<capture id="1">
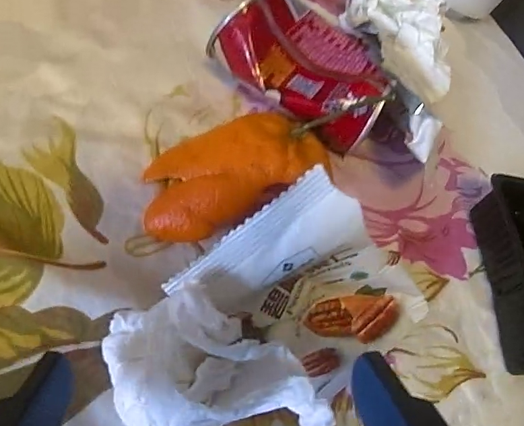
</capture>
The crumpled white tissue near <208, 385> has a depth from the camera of 11.5 cm.
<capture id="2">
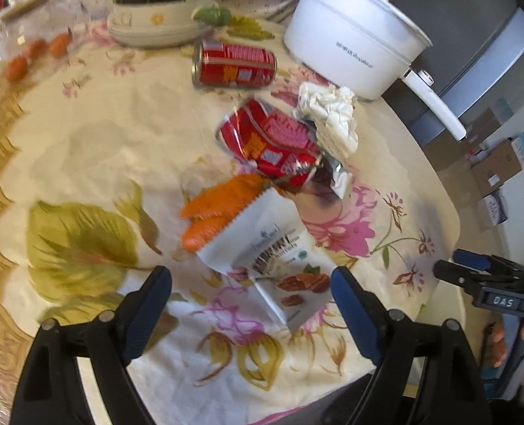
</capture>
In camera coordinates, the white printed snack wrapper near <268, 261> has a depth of 15.1 cm.
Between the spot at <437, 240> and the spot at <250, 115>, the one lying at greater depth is the spot at <437, 240>.
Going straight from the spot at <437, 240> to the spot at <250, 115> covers 31.1 cm.
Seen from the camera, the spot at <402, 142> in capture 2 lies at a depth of 33.2 cm.
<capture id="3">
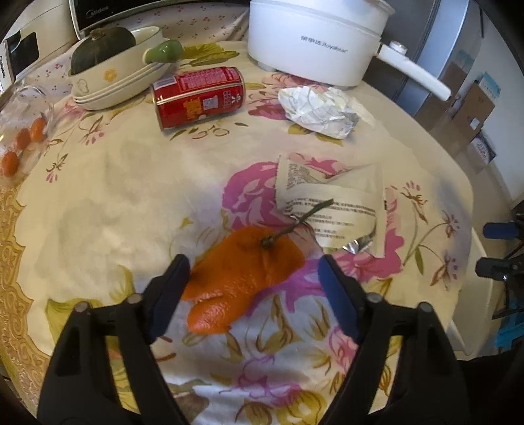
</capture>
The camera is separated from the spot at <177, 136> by 17.5 cm.
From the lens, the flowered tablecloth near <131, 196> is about 14.2 cm away.
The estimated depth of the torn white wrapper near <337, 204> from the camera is 12.8 cm.
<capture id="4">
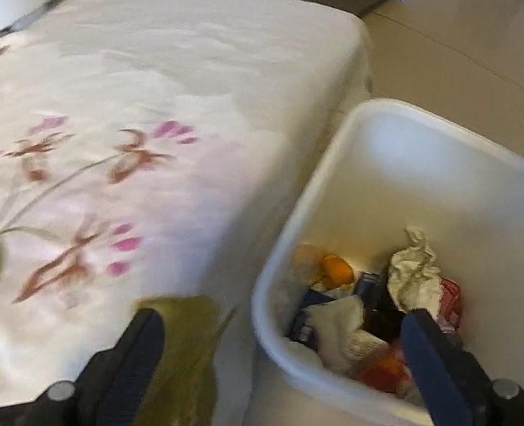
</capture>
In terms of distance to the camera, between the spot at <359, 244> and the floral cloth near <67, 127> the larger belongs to the spot at <359, 244>.
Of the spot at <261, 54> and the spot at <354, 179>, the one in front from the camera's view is the spot at <261, 54>.
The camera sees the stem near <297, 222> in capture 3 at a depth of 13.1 cm.
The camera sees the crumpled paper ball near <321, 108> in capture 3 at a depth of 15.4 cm.
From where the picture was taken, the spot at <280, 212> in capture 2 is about 14.7 cm away.
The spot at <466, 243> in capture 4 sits 35.5 cm from the camera.
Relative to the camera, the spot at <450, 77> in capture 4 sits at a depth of 71.5 cm.
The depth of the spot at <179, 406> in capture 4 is 19.3 cm.
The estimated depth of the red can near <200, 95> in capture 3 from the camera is 15.0 cm.
